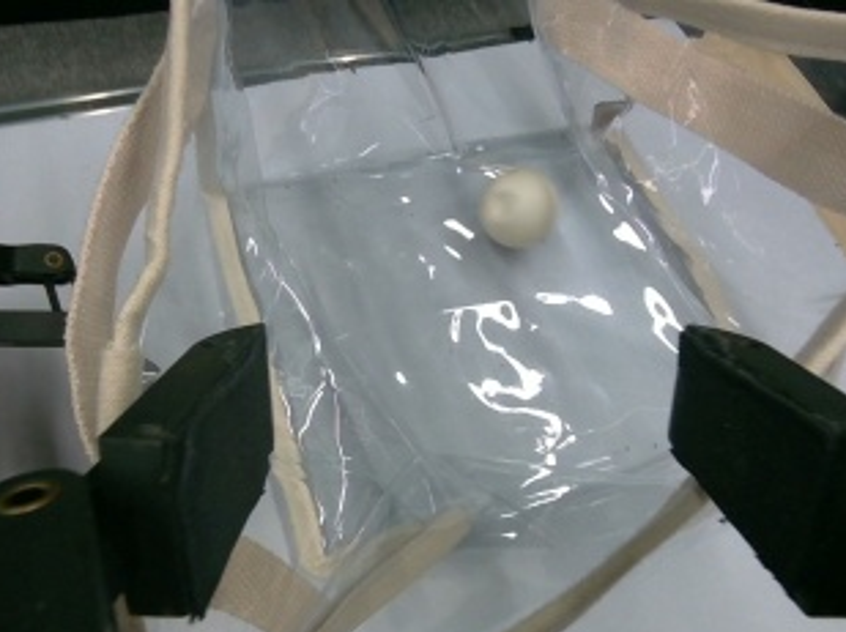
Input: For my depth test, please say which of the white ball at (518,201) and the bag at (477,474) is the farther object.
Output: The white ball
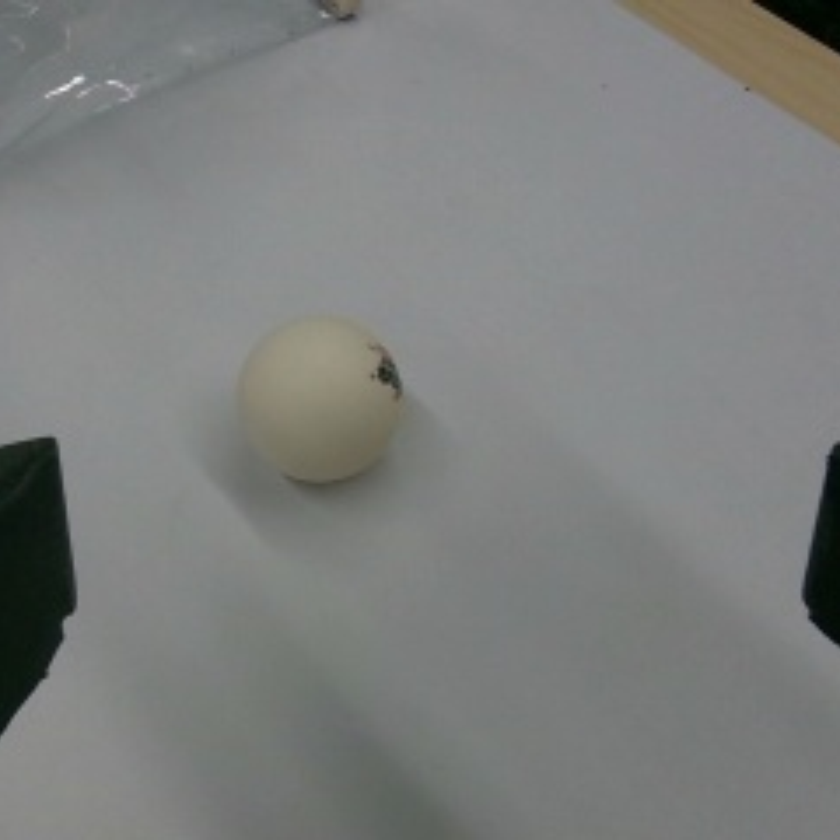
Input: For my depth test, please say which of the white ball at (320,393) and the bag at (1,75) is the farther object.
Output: The bag
